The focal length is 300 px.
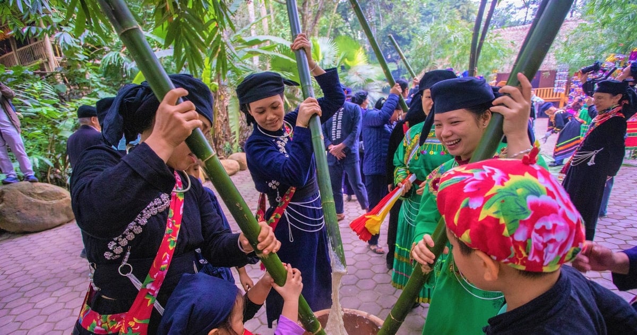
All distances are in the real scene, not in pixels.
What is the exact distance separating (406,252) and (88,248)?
92.8 inches

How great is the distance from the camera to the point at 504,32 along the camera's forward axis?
19.3m

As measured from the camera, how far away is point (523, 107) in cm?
102

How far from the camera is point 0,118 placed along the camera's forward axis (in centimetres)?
582

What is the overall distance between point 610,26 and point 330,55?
742 cm

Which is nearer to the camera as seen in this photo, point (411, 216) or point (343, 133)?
point (411, 216)

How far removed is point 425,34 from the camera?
48.6 feet

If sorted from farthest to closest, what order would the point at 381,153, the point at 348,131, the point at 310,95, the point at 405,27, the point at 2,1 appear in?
1. the point at 405,27
2. the point at 348,131
3. the point at 381,153
4. the point at 2,1
5. the point at 310,95

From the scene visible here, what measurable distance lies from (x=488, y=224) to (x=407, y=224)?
2.05 meters

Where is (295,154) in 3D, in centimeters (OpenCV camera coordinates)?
(-14, -8, 178)

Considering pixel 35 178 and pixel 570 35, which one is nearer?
pixel 35 178

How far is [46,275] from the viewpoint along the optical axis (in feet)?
13.9

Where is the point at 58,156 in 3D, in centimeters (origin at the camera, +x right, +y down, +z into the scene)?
(-616, -27, 705)

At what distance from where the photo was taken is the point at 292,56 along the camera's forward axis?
680 centimetres

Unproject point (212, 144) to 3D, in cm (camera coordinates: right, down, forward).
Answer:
(-298, -65, 838)

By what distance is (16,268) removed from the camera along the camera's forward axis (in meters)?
4.53

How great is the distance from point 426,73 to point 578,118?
5267 millimetres

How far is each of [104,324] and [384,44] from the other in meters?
25.9

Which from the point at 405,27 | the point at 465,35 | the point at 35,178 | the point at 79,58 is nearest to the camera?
the point at 35,178

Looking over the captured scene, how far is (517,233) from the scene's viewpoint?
74 centimetres

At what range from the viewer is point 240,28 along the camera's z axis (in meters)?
12.1

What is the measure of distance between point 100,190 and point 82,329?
80 cm

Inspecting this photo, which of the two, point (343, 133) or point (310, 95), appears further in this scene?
point (343, 133)
